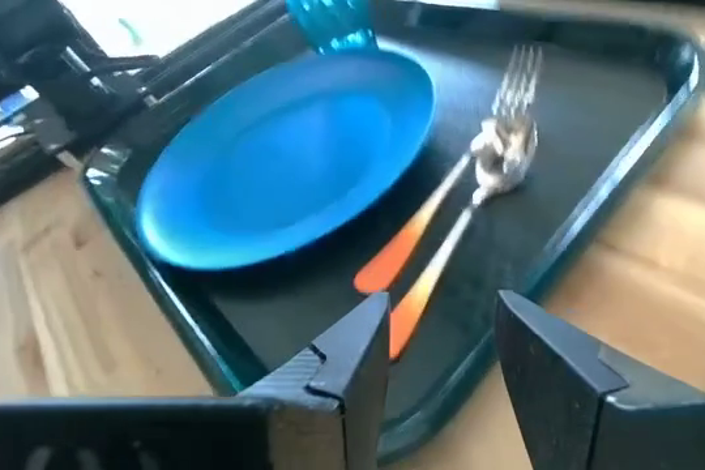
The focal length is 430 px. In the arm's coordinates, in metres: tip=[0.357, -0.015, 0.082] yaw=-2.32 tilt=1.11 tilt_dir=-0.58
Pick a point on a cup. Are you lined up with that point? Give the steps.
Cup: at (330, 24)
Where the gripper would land if lowered straight down: (505, 425)
Gap right in the image ≈ -0.105 m
Gap up in the image ≈ 0.368 m
Image right, in the arm's axes = (cos(yaw), sin(yaw)) = (cos(-2.32), sin(-2.32)) = (-0.681, -0.732)
Image up, in the arm's axes = (-sin(yaw), cos(yaw)) = (0.732, -0.681)
Move = gap right * image right + gap up * image up = -0.105 * (-0.681, -0.732) + 0.368 * (0.732, -0.681) = (0.341, -0.174) m
Target = tip + move = (0.357, -0.015) + (0.341, -0.174) = (0.698, -0.189) m
Length of the move = sqrt(0.341^2 + (-0.174)^2) = 0.383 m
Lined up (within 0.02 m)? 0.383 >= 0.02, so no
